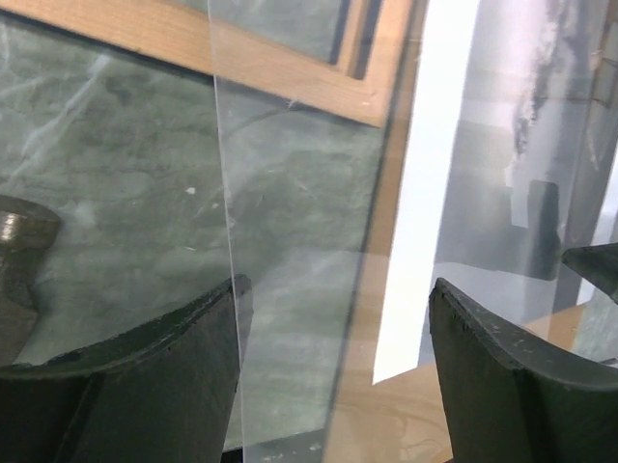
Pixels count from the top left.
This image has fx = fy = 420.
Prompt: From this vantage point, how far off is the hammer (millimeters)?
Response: It's roughly 108 millimetres from the lens.

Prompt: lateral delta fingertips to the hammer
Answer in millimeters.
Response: 85 millimetres to the left, approximately.

